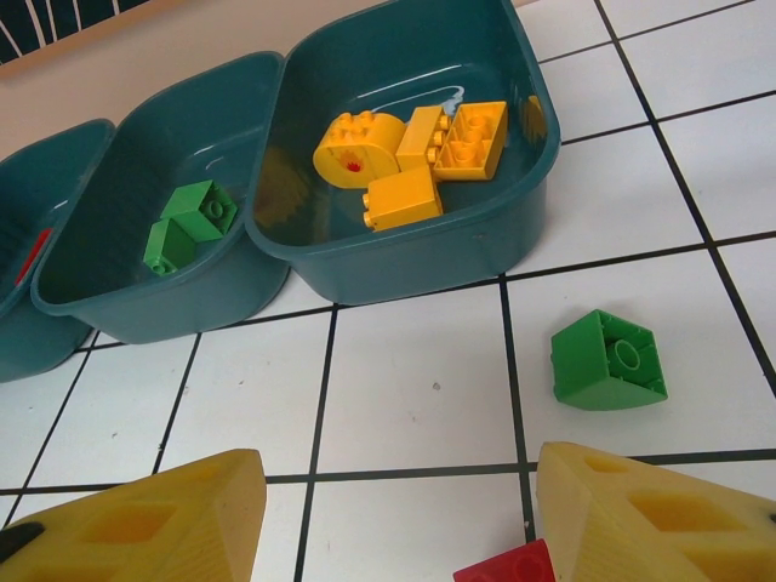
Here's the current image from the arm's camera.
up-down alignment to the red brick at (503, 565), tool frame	7 cm down
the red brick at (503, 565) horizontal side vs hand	right
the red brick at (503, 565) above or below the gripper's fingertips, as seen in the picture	below
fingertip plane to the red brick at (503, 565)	3 cm
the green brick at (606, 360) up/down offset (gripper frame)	3 cm down
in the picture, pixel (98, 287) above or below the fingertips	above
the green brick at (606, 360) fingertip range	12 cm
